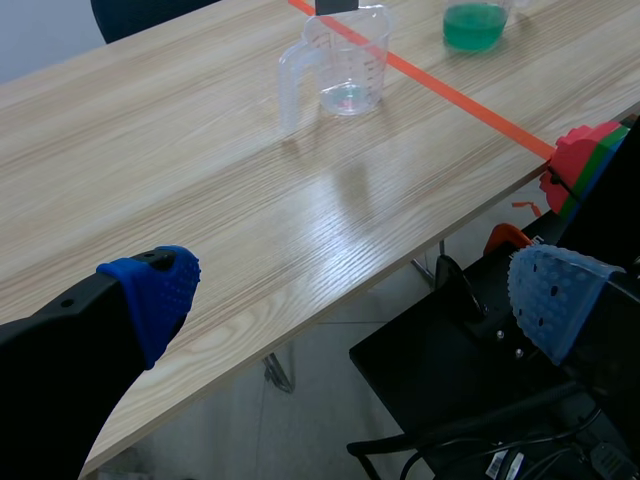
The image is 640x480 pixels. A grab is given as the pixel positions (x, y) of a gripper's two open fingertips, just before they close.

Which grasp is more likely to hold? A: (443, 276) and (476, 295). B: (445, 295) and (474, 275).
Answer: B

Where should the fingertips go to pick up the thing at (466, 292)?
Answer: [[436, 291], [476, 274]]

